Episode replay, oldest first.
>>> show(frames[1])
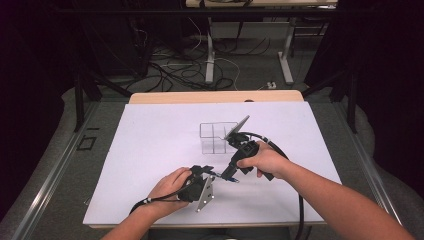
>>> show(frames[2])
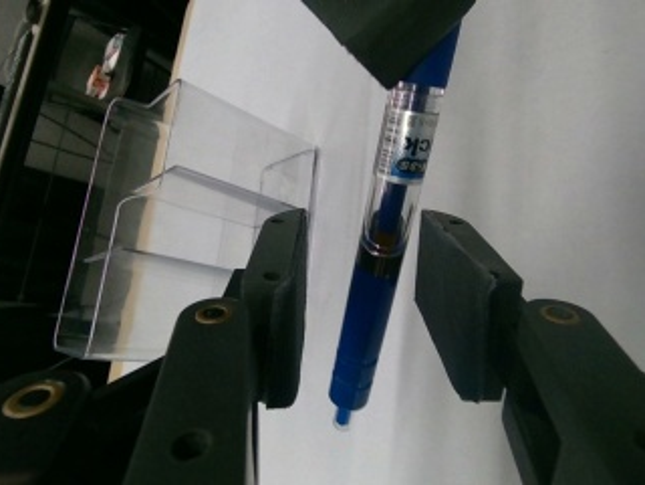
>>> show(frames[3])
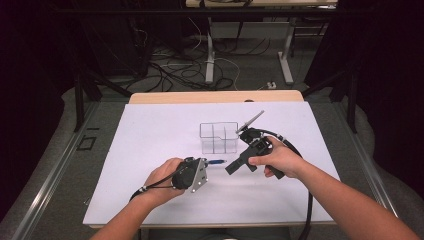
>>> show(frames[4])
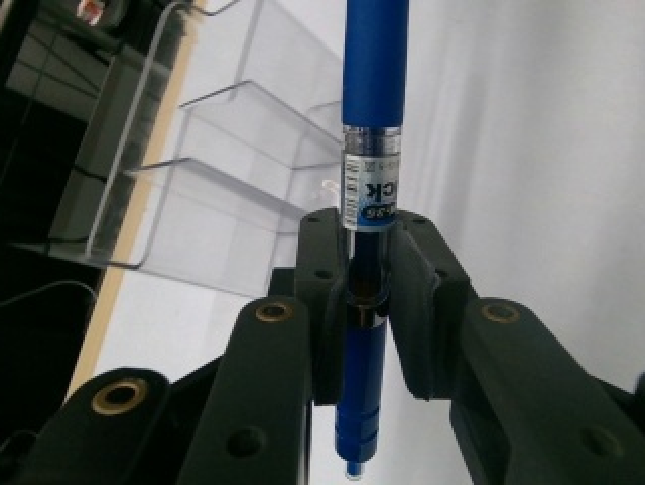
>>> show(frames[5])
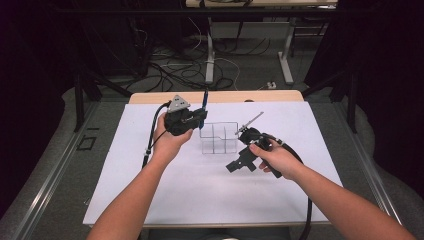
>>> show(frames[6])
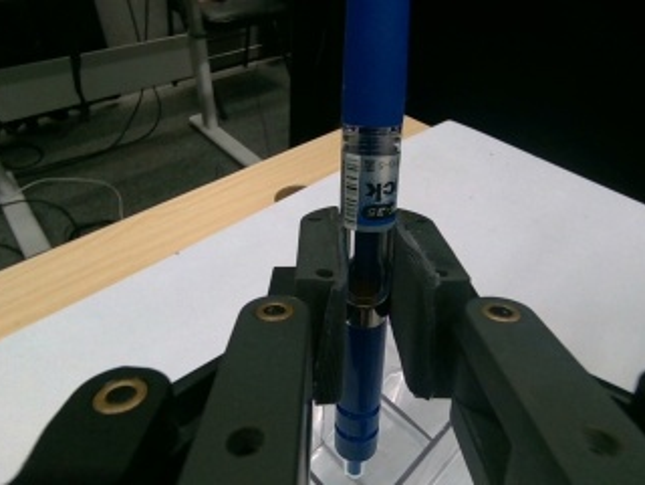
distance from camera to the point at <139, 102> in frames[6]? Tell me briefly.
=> 197.9 centimetres from the camera.
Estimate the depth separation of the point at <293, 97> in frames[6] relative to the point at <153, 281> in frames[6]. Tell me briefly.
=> Depth difference is 110.4 centimetres.
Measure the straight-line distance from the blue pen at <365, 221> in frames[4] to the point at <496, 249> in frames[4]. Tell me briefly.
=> Roughly 10.9 centimetres.
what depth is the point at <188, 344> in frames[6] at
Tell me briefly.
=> I'd say 30.8 centimetres.
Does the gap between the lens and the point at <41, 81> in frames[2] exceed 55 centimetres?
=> Yes.
